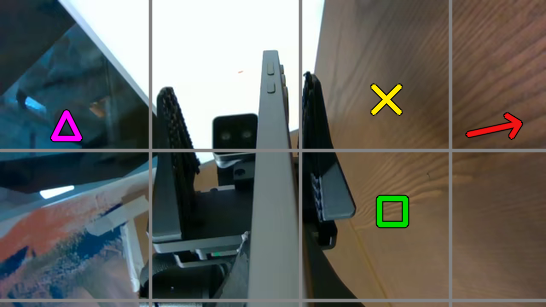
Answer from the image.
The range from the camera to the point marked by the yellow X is 0.386 m.
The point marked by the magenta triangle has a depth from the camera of 0.576 m.
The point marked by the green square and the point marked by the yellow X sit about 0.209 m from each other.
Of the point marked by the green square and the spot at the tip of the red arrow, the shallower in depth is the spot at the tip of the red arrow.
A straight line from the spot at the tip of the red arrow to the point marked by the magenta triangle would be 0.722 m long.
